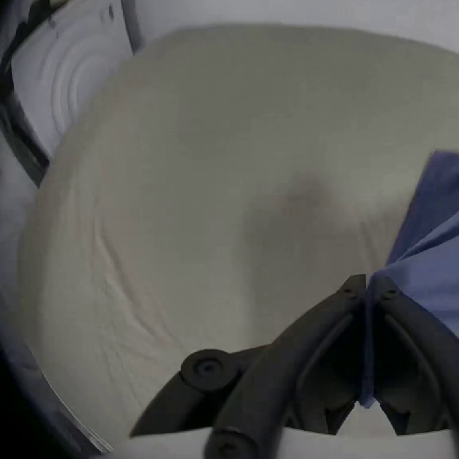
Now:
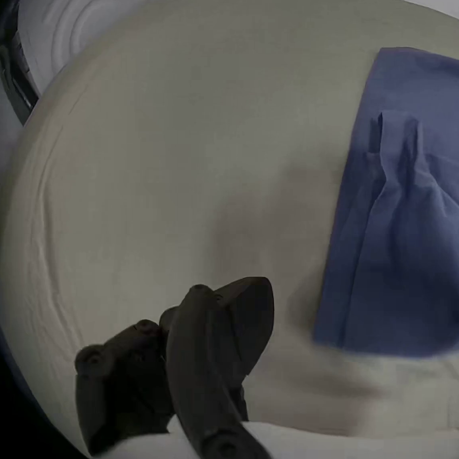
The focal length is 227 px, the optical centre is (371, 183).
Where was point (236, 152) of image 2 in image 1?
[265, 192]
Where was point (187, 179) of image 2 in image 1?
[237, 213]
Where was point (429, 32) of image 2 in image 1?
[383, 66]
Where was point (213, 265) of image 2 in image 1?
[266, 259]
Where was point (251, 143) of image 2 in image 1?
[273, 185]
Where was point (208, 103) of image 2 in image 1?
[234, 160]
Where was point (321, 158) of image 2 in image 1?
[317, 188]
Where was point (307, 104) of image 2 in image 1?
[302, 154]
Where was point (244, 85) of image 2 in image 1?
[256, 144]
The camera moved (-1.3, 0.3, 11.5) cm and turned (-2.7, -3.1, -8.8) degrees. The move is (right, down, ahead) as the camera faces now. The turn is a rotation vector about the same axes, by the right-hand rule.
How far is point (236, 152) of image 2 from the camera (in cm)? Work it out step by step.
Same point in image 1: (265, 192)
Lens distortion: too large to triangulate
Depth ~ 15.2 cm
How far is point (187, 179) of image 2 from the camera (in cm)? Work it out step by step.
Same point in image 1: (237, 213)
Lens distortion: too large to triangulate
Depth ~ 13.1 cm
